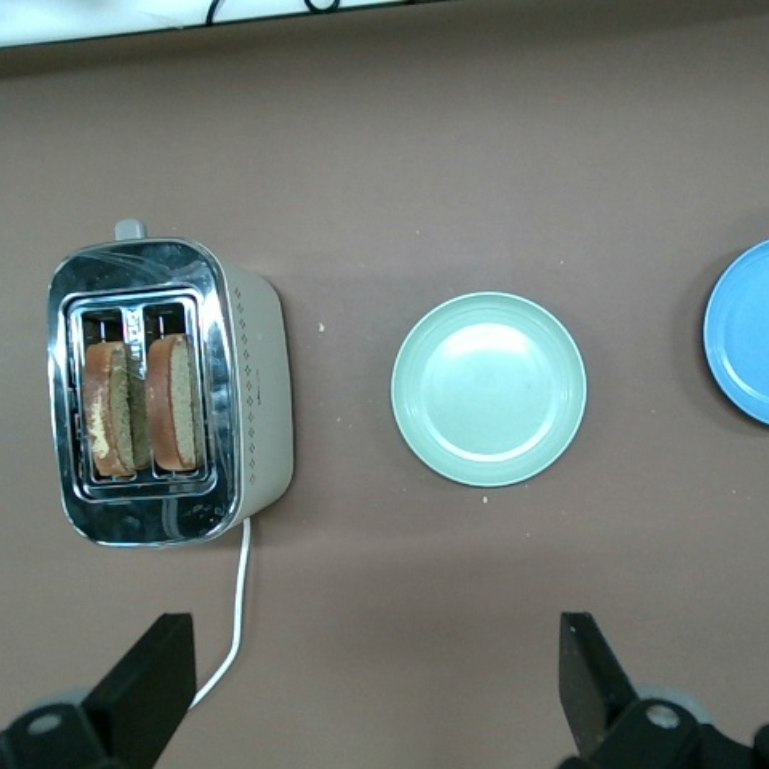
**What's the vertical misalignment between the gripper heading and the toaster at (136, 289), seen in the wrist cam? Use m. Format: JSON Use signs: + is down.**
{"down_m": -0.115}

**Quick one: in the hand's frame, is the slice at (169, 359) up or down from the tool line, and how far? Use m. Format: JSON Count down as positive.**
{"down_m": -0.060}

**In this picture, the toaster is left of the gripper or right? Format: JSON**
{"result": "left"}

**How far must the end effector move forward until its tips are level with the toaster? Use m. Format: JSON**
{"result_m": 0.338}

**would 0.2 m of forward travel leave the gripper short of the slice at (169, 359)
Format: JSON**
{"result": true}

